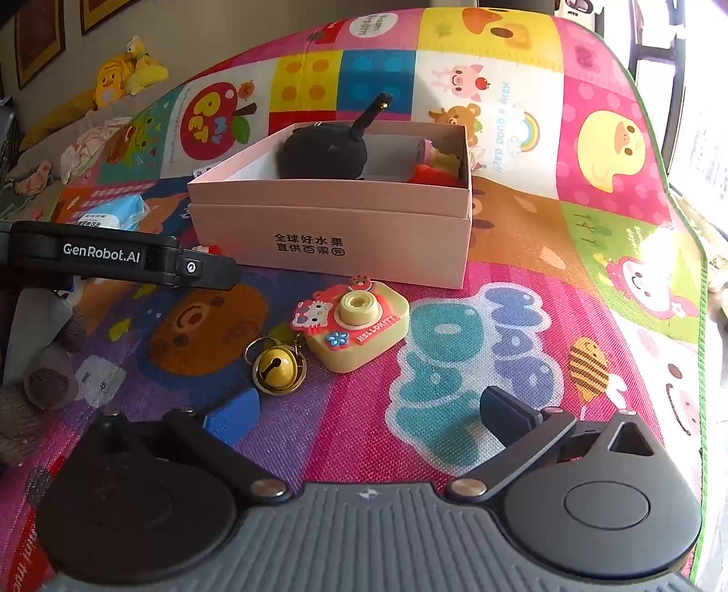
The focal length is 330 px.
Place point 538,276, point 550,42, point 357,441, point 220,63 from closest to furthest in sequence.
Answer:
1. point 357,441
2. point 538,276
3. point 550,42
4. point 220,63

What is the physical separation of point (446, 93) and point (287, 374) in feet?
1.291

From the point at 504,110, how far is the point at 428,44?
0.136 m

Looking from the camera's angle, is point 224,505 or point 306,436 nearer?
point 224,505

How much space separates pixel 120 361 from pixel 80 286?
15.3 cm

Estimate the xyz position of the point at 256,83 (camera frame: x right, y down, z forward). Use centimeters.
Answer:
(-16.3, -32.7, 39.8)

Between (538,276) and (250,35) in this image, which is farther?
(250,35)

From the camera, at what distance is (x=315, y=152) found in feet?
0.985

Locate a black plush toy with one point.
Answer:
(323, 155)

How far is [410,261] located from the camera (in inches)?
8.17

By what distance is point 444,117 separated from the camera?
37.8cm

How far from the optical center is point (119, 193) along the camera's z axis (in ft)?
1.476

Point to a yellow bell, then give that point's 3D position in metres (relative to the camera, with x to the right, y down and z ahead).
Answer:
(275, 367), at (-0.044, 0.028, 0.154)

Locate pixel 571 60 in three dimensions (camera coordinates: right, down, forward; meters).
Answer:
(0.275, -0.334, 0.306)

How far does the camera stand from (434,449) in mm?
134

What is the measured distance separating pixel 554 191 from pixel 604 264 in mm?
131

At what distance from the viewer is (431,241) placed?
19.5cm

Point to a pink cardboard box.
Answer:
(328, 228)

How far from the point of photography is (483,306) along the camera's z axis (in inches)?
7.87

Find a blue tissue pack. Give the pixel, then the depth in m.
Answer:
(114, 214), 0.267 m

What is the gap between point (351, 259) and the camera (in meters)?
0.217
